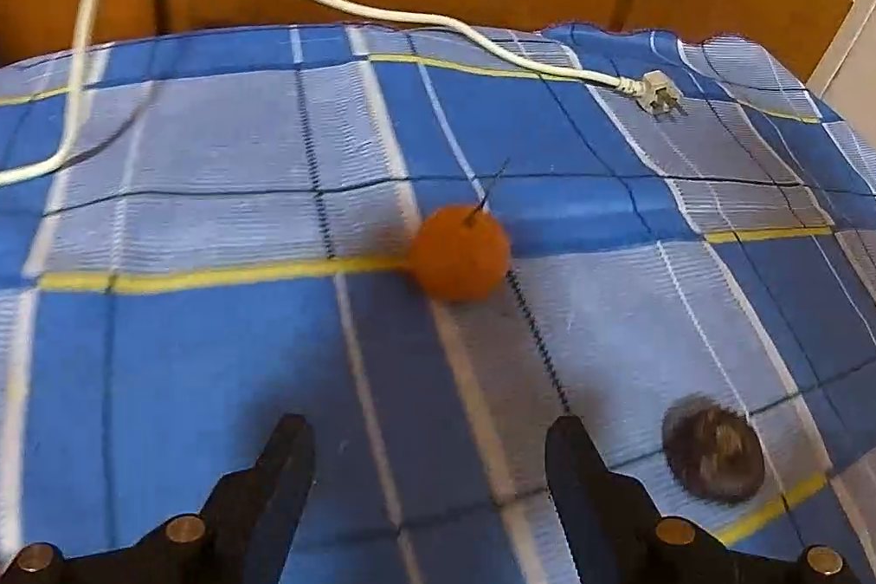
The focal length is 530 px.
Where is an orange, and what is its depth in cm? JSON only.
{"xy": [458, 257], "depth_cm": 20.5}
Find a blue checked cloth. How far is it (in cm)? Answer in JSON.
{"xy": [131, 312], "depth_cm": 18.3}
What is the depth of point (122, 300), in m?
0.185
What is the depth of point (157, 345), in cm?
17.9
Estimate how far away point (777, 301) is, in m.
0.268
